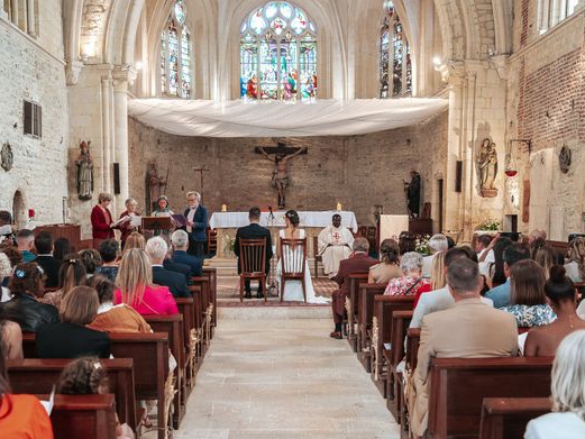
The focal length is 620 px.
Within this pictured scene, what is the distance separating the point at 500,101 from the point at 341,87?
8.92 metres

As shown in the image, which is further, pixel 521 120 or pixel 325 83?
pixel 325 83

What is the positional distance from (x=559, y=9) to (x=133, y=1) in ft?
30.7

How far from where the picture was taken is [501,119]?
1461cm

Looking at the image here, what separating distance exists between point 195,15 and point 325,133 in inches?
381

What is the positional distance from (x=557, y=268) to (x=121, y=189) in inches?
488

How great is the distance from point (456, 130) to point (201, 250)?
7.60 meters

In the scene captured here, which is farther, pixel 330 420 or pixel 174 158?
pixel 174 158

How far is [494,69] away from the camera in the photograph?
1459cm

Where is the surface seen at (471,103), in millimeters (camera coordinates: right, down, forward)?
(4100, -2656, 14515)

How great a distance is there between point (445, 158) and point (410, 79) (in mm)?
5169

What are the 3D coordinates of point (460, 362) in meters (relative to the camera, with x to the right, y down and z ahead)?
(0.87, 0.73, 3.22)

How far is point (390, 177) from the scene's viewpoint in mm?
21190

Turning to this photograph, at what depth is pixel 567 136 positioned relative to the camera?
11227mm

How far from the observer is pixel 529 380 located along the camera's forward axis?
323 centimetres

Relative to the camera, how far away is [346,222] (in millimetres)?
13443

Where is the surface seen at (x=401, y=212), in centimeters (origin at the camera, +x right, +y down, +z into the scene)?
(359, -22, 2070)

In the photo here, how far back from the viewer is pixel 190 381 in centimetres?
560

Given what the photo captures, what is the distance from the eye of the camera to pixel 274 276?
11819 millimetres

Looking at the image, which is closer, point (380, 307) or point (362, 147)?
point (380, 307)

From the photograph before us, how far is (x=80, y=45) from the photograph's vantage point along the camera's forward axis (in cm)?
1425

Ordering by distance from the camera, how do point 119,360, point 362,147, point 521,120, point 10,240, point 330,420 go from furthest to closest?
point 362,147 > point 521,120 > point 10,240 > point 330,420 > point 119,360

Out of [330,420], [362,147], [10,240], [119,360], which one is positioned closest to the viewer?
[119,360]
